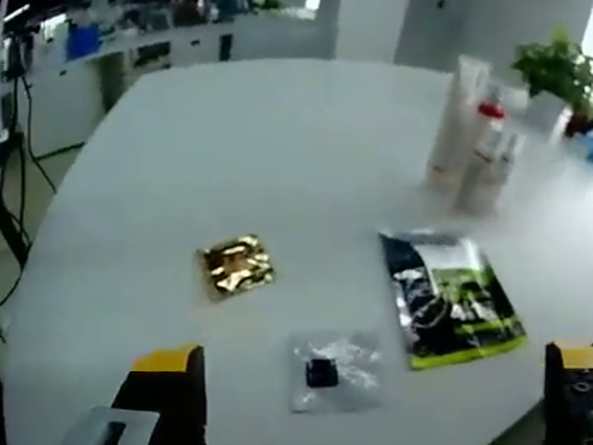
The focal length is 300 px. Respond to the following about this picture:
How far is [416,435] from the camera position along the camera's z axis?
0.510ft

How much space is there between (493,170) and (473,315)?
18.2 centimetres

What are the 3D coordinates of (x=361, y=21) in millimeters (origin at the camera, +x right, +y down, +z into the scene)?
(489, -1829, 2257)

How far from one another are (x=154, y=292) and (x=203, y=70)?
0.86 metres

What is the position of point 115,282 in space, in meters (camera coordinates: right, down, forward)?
(-0.182, 0.057, 0.252)

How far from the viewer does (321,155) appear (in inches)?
17.17

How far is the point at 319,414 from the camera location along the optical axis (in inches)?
6.86

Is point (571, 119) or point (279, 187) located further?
point (571, 119)

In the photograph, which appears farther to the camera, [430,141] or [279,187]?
[430,141]

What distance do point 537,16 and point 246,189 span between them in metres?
2.75

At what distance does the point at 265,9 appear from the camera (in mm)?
4551

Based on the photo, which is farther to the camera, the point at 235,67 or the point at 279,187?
the point at 235,67

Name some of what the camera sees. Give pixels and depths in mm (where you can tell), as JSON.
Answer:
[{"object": "gold packet", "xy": [234, 265], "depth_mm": 276}, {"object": "white tabletop", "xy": [237, 156], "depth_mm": 426}, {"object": "small clear packet", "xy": [333, 372]}, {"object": "dark-and-green pouch", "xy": [449, 315], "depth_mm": 227}]

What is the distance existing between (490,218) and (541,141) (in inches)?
21.95

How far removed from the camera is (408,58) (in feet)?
9.70

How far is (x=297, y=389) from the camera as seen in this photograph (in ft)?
0.62

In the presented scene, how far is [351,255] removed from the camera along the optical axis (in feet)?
0.94

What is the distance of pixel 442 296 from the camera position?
242 mm
